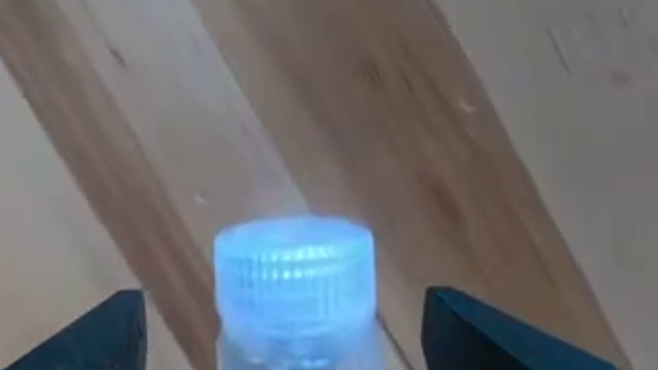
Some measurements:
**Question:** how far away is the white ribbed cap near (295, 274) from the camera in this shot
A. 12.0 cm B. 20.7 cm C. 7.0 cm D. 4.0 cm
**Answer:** A. 12.0 cm

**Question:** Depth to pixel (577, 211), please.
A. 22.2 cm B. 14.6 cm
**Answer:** B. 14.6 cm

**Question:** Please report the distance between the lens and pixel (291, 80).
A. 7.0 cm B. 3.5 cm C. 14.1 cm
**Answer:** C. 14.1 cm

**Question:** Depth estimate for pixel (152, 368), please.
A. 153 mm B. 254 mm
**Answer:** A. 153 mm

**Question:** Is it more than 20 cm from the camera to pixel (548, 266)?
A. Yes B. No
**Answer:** B. No

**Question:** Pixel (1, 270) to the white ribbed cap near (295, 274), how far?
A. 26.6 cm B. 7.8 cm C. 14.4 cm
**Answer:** B. 7.8 cm

